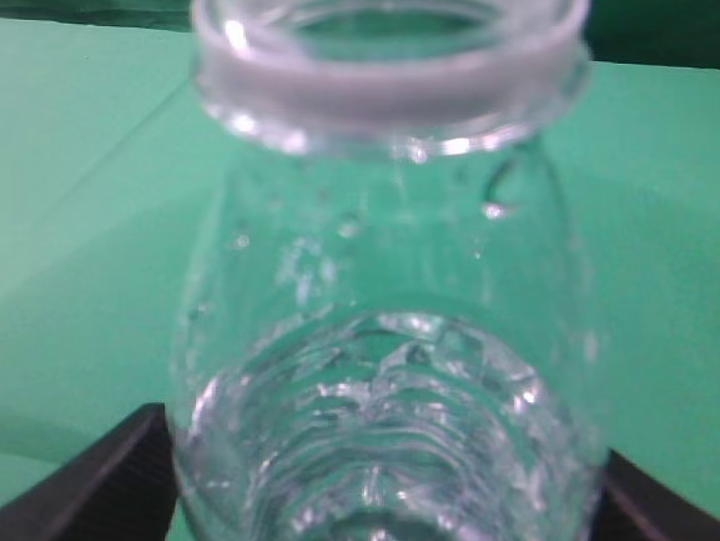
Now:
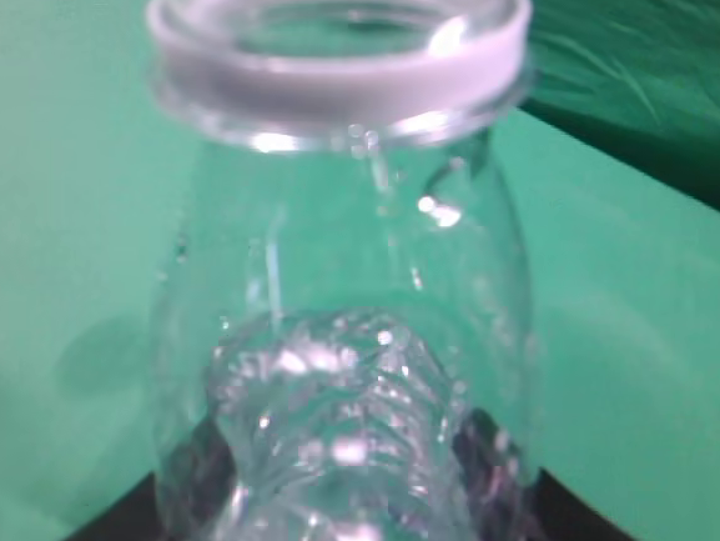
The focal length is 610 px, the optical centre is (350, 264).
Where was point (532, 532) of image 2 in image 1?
on the gripper
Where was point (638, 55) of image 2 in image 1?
out of view
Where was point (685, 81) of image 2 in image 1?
out of view
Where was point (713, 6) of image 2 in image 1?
out of view
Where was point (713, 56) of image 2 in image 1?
out of view
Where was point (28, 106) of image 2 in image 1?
out of view
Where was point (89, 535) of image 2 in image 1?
on the gripper
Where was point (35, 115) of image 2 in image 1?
out of view
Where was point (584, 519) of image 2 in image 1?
on the gripper
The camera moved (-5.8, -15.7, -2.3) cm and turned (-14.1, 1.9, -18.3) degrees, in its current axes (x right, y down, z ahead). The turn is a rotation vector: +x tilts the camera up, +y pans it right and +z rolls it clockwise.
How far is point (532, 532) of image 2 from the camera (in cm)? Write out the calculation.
In image 1: it moves with the camera, so can't triangulate
Depth ≈ 7.5 cm
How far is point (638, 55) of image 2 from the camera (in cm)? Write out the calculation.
In image 1: out of view, so can't triangulate
Depth ≈ 40.4 cm
